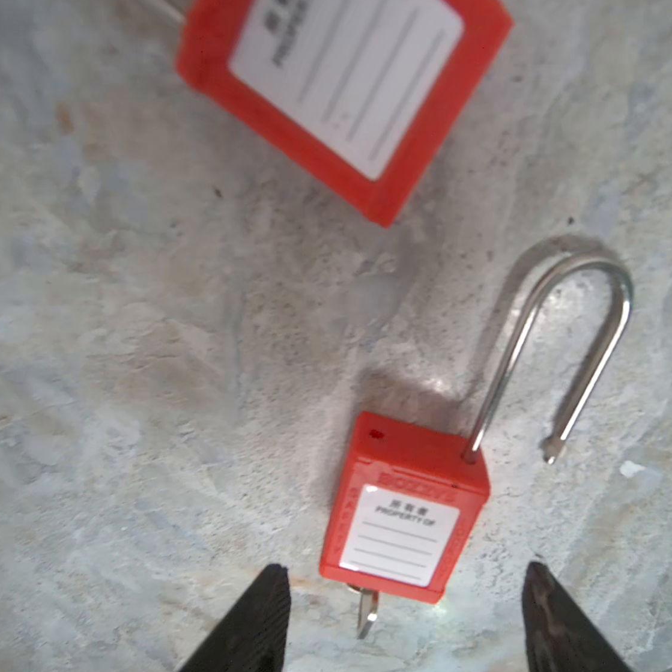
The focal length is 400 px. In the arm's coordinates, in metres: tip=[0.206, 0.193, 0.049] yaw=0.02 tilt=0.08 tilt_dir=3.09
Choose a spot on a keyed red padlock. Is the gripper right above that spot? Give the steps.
Keyed red padlock: pixel (414, 476)
Going straight down, the gripper lands at: (397, 519)
Error right in the image ≈ 0.004 m
Error up in the image ≈ 0.015 m
Image right, in the arm's axes = (cos(yaw), sin(yaw)) = (cos(0.02), sin(0.02)) = (1.000, 0.020)
Image up, in the arm's axes = (-sin(yaw), cos(yaw)) = (-0.020, 1.000)
Move = error right × image right + error up × image up = 0.004 × (1.000, 0.020) + 0.015 × (-0.020, 1.000) = (0.004, 0.015) m
Goal = tip + move = (0.206, 0.193) + (0.004, 0.015) = (0.210, 0.208) m
Length of the move = √(0.004² + 0.015²) = 0.016 m
Lined up (within 0.02 m)? 0.016 < 0.02, so yes
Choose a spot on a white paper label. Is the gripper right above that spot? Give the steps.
White paper label: pixel (351, 36)
Going straight down, the gripper lands at: (397, 519)
Error right in the image ≈ -0.008 m
Error up in the image ≈ 0.102 m
Image right, in the arm's axes = (cos(yaw), sin(yaw)) = (cos(0.02), sin(0.02)) = (1.000, 0.020)
Image up, in the arm's axes = (-sin(yaw), cos(yaw)) = (-0.020, 1.000)
Move = error right × image right + error up × image up = -0.008 × (1.000, 0.020) + 0.102 × (-0.020, 1.000) = (-0.010, 0.102) m
Goal = tip + move = (0.206, 0.193) + (-0.010, 0.102) = (0.196, 0.295) m
Length of the move = √((-0.010)² + 0.102²) = 0.102 m
Lined up (within 0.02 m)? 0.102 ≥ 0.02, so no
